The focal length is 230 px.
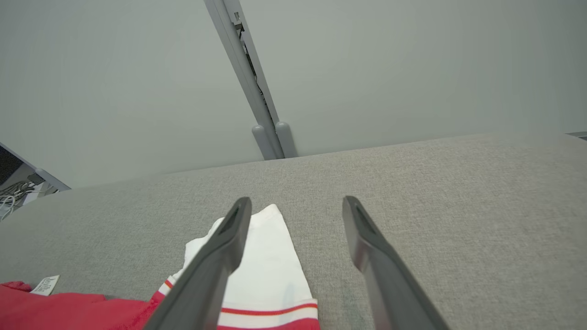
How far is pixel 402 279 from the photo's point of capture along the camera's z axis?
0.219ft

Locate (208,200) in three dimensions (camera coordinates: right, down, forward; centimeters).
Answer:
(-11.5, 2.3, 30.5)

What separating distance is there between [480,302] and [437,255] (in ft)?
0.140

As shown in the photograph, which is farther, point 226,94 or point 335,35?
point 226,94

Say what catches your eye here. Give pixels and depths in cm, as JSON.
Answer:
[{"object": "sleeve", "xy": [270, 270], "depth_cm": 20.8}]

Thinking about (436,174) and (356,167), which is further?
(356,167)

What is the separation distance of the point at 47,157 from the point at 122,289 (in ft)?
3.124

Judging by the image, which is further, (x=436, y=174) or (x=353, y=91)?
(x=353, y=91)

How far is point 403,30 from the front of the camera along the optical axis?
16.92 inches

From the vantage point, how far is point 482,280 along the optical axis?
0.171 m

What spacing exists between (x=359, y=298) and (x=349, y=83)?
0.474m

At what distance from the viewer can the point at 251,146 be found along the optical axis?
0.691 m

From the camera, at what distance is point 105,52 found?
50.5cm

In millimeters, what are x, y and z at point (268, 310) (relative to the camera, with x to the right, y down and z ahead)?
(-21, 106, 185)

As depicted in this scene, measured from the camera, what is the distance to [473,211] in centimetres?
21.1

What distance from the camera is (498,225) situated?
0.197 metres

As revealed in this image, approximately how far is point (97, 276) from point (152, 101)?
1.626 feet

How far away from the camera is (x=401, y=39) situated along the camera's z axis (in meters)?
0.443
